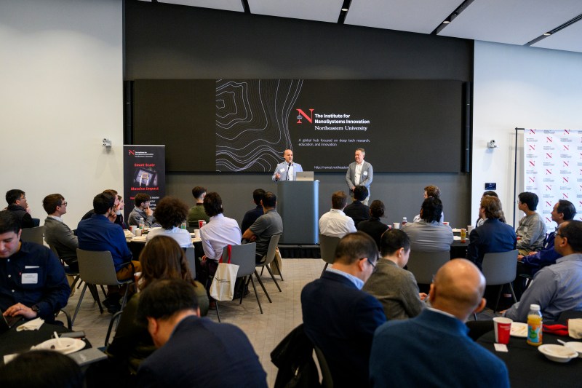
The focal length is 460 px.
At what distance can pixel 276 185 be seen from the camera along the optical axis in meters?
9.16

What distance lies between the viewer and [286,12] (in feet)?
28.6

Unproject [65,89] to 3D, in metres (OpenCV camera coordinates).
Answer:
(-4.40, -2.04, 8.98)

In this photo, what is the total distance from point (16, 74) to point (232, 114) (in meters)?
4.19

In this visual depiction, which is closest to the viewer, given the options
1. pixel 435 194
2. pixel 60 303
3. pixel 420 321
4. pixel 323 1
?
pixel 420 321

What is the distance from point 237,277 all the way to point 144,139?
519 centimetres

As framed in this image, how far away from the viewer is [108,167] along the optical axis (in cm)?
903

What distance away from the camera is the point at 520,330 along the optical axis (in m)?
2.35

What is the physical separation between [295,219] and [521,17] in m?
5.10

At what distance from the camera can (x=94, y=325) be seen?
4535mm

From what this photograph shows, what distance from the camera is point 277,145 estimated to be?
9031 millimetres

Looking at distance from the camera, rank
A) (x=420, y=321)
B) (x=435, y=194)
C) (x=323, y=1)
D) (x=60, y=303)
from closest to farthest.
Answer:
(x=420, y=321) < (x=60, y=303) < (x=435, y=194) < (x=323, y=1)

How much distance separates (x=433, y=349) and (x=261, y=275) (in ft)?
17.2

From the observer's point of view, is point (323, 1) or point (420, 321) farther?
point (323, 1)

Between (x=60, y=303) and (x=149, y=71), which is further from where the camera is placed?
(x=149, y=71)

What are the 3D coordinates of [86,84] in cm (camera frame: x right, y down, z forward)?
(-401, -215, 902)

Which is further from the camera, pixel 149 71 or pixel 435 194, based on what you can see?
pixel 149 71

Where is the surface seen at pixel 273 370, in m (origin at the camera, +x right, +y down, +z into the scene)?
(-0.13, 1.35, 3.53)

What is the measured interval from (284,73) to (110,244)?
19.2 ft

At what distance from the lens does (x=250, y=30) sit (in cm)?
916

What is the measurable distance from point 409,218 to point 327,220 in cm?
419

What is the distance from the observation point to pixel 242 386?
1.43 m

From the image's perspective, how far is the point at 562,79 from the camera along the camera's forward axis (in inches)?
365
